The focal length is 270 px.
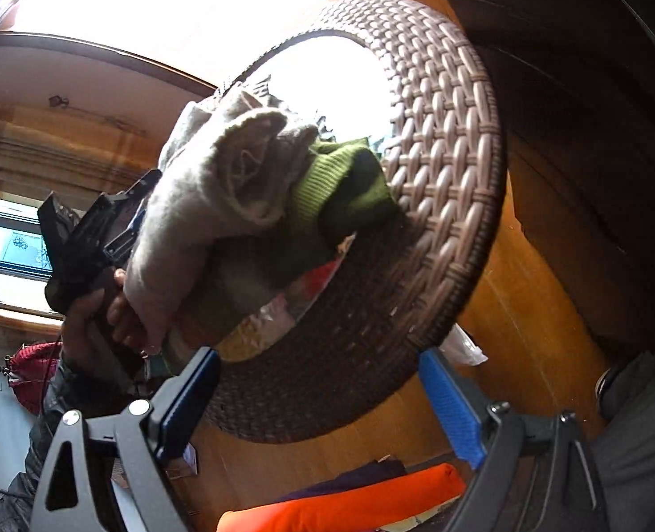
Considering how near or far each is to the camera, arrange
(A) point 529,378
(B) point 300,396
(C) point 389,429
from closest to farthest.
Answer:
(B) point 300,396 → (A) point 529,378 → (C) point 389,429

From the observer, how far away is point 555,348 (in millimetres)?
489

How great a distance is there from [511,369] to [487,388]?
3.22 inches

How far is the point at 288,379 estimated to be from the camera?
0.632 ft

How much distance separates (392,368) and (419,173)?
0.369 ft

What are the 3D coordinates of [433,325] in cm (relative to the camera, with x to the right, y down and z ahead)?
(5.5, 3.0, 13.2)

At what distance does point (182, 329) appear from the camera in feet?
0.781

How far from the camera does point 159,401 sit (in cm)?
7.1

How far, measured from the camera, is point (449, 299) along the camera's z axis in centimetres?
12.8

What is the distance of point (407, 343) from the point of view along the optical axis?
5.51 inches

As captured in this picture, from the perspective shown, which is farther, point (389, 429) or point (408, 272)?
point (389, 429)

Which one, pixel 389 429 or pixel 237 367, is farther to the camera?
pixel 389 429

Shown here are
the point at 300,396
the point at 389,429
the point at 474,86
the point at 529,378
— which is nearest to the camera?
the point at 474,86

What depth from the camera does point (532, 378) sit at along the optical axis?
0.510 metres

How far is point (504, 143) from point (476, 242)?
6.0 centimetres

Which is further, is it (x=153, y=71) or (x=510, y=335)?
(x=153, y=71)

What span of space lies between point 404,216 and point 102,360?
27.4 cm

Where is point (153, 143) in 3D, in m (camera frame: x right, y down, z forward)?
(-0.843, -0.611, 1.050)

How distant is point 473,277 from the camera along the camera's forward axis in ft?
0.407

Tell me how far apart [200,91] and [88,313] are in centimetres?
122.9

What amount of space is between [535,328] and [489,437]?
0.681m

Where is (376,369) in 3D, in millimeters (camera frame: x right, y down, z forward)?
(29, 60, 149)

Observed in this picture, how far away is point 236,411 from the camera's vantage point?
0.221 m
